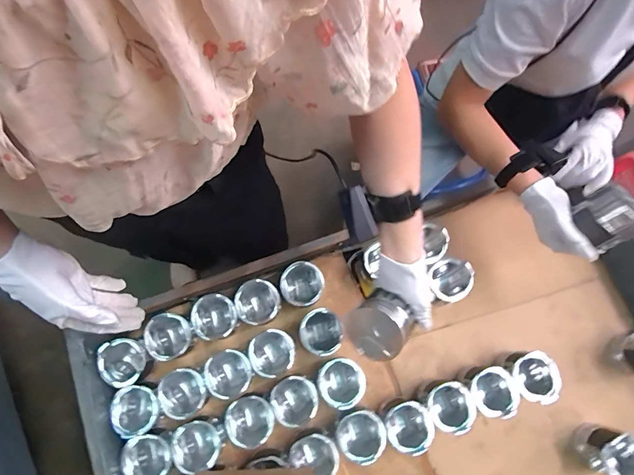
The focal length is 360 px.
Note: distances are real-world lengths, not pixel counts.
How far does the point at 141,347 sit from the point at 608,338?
3.027 feet

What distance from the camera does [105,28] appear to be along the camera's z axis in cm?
18.1

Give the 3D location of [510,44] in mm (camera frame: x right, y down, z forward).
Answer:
(293, -293, 560)

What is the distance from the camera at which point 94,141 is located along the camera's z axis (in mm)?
228

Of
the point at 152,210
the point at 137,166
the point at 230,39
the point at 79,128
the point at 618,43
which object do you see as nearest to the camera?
the point at 230,39

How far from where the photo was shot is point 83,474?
47.89 inches

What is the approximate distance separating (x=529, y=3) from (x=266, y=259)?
57.0 cm

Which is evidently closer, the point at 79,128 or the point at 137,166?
the point at 79,128

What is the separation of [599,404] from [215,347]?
0.769 metres

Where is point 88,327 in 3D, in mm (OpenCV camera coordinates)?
(-270, 107, 428)

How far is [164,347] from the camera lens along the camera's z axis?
67.8 centimetres

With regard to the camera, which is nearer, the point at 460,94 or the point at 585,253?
the point at 585,253

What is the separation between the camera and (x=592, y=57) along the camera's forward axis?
23.07 inches

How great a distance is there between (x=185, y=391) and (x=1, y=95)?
63.4 cm

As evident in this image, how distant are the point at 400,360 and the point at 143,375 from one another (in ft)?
1.613

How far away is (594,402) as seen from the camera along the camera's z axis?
716 millimetres

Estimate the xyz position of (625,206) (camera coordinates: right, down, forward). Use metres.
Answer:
(0.425, -0.042, 0.505)

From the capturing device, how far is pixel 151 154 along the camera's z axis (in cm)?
25.9

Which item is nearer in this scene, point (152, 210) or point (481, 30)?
point (152, 210)

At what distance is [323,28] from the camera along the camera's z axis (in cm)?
23.2

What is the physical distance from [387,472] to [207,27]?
2.429 ft

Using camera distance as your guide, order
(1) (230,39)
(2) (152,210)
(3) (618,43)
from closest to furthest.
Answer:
(1) (230,39), (2) (152,210), (3) (618,43)

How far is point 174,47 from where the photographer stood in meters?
0.183
